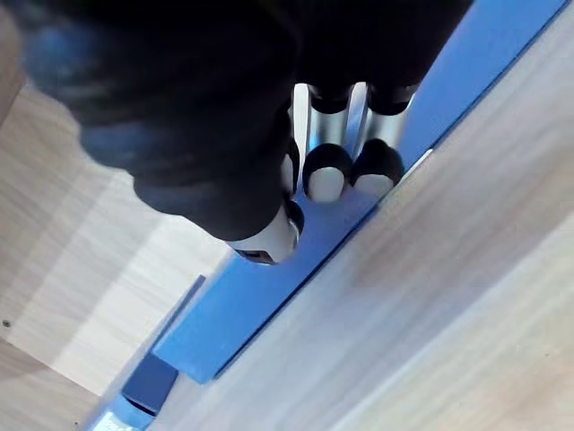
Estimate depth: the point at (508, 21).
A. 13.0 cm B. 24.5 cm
A
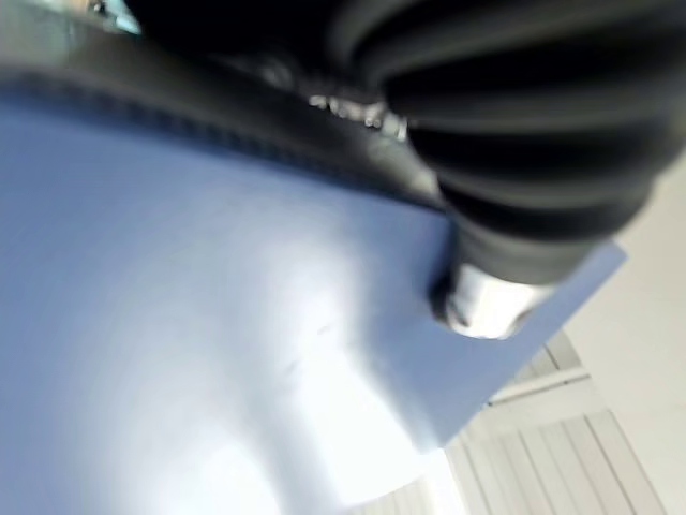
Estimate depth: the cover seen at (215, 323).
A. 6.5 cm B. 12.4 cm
A
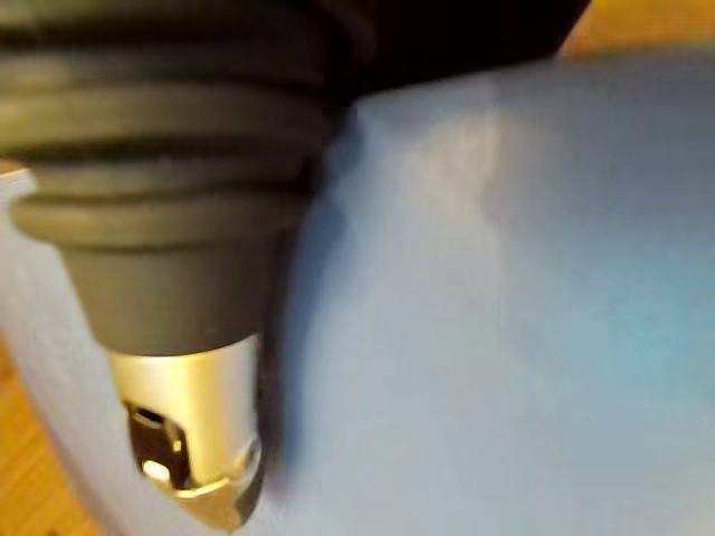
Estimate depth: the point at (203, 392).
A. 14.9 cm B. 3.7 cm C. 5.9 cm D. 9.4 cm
D
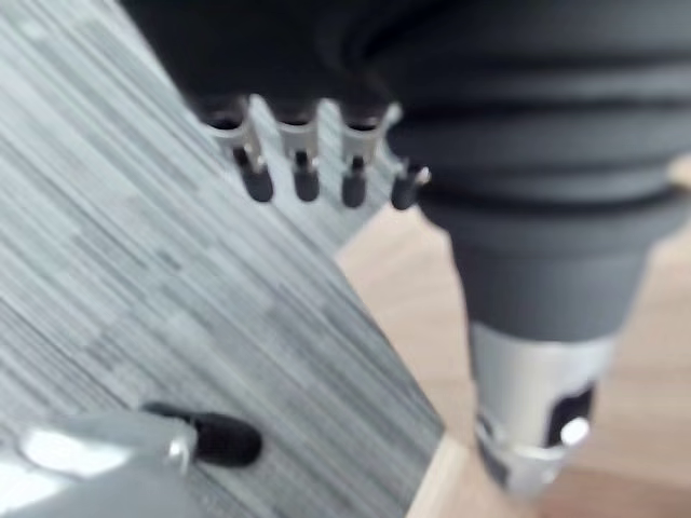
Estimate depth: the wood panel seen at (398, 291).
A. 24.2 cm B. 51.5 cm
B
